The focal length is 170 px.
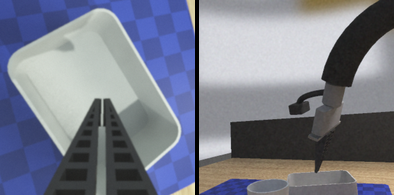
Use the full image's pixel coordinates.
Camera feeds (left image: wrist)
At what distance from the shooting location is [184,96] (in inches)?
10.31

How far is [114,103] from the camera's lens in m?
0.24

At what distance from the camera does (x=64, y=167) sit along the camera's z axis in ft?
0.25

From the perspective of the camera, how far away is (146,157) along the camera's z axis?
0.19 m

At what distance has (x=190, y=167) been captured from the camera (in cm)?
27.3

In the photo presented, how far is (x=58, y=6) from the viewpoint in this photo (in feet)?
0.70
